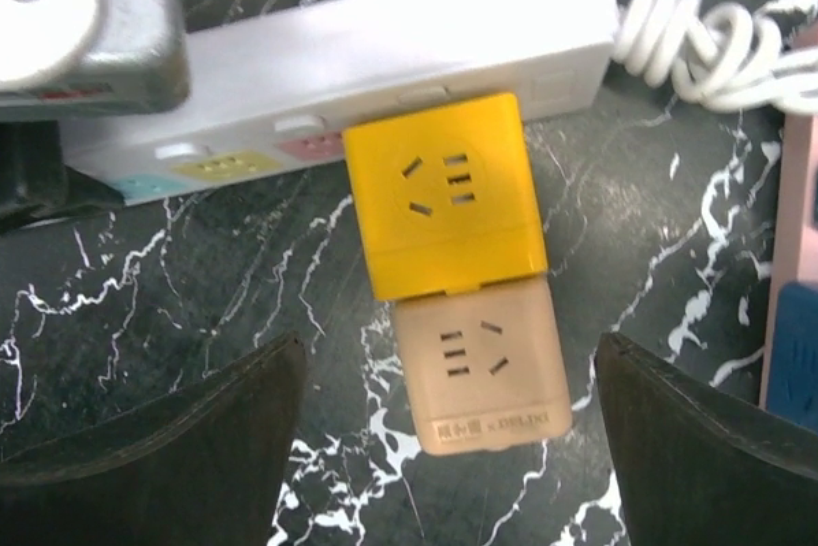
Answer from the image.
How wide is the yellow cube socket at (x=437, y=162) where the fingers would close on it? Somewhere near 5.8cm.
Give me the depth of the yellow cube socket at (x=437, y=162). The depth is 19.1cm.
